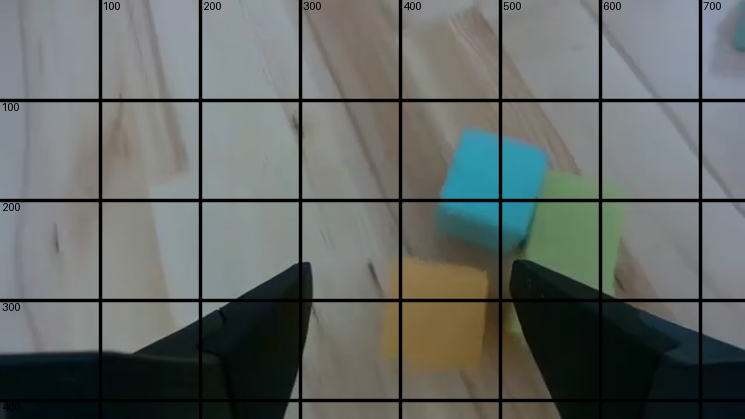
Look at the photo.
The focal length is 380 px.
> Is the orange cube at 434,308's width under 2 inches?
yes
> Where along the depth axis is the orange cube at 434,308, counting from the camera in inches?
4.4 inches
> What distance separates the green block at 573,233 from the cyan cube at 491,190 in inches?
1.3 inches
